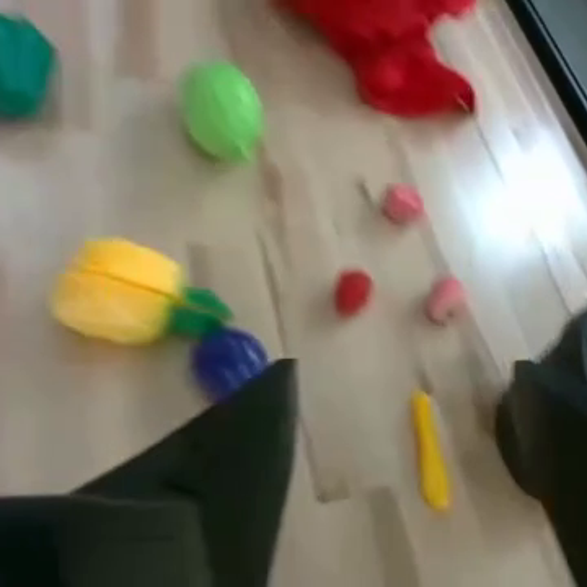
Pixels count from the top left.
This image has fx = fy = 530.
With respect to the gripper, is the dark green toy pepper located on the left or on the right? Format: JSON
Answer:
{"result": "left"}
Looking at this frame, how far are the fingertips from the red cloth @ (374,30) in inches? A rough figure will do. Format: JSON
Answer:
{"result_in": 15}
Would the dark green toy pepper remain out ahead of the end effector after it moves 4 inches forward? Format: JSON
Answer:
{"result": true}
